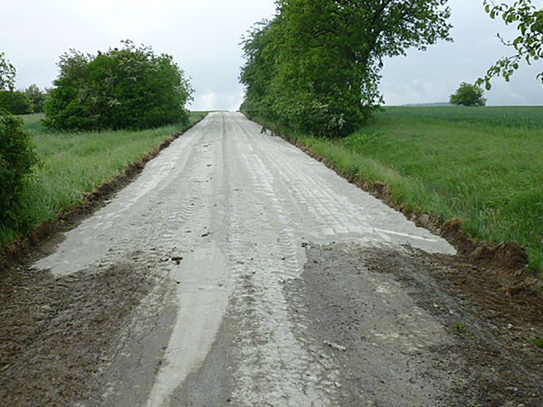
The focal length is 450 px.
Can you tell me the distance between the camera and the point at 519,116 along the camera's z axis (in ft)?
107

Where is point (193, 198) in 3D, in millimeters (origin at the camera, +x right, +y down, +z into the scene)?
(-1467, -92, 8354)

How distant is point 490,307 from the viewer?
421 cm

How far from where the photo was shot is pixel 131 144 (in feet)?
56.7

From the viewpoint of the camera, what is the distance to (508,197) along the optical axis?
305 inches

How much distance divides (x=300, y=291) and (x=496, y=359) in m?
1.77

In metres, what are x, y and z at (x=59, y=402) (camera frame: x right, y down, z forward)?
(-1.29, 1.22, 2.70)

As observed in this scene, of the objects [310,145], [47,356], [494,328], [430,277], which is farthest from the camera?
[310,145]

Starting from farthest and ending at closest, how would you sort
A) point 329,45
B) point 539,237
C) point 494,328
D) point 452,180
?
point 329,45
point 452,180
point 539,237
point 494,328

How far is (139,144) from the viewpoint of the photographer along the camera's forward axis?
17.2 meters

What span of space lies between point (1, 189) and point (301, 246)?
12.8 ft

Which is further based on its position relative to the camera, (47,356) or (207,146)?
(207,146)

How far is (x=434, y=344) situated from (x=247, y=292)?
5.61ft

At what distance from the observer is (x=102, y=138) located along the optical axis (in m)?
20.6

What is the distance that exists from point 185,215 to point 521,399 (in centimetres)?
526

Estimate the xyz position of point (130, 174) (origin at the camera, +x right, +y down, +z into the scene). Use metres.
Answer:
(-3.67, -0.75, 11.50)

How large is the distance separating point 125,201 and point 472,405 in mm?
6966

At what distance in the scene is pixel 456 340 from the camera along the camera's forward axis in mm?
3565

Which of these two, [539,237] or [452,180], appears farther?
[452,180]

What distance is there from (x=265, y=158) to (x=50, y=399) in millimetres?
12006

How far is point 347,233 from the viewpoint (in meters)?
6.33

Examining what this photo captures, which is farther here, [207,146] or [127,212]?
[207,146]

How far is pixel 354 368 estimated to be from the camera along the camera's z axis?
3.13 meters
